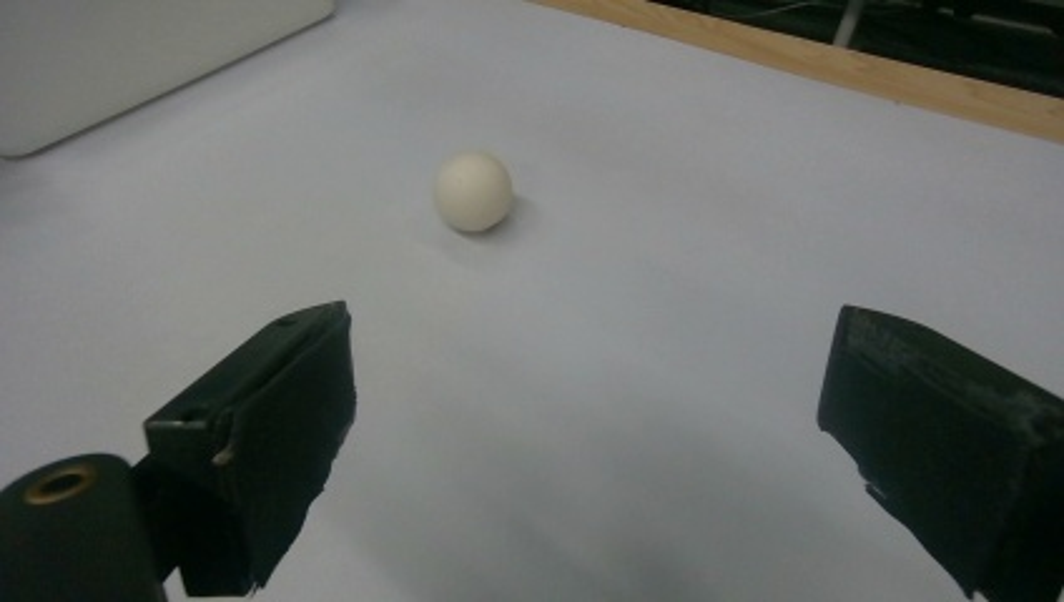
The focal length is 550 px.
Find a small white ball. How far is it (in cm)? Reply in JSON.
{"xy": [475, 186], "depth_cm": 25.7}
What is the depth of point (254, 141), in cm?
34.8
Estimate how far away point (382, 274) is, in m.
0.270
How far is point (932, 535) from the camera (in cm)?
7.0
